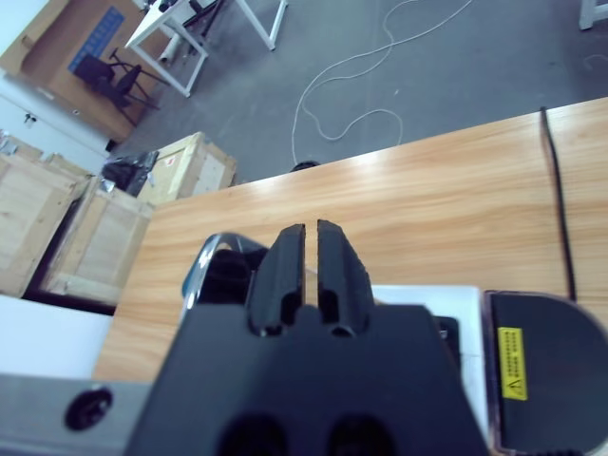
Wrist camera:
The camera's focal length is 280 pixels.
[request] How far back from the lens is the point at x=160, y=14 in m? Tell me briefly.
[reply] Roughly 2.32 metres from the viewpoint.
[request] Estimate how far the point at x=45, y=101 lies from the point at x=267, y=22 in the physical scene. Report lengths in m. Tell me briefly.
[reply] About 2.59 metres, straight-line.
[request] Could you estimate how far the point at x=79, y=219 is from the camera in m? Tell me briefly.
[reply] The camera is 1.27 metres from the point at x=79, y=219.
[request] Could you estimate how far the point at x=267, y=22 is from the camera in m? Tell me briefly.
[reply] 2.80 metres, roughly.
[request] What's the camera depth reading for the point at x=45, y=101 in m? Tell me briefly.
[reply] I'd estimate 3.01 metres.
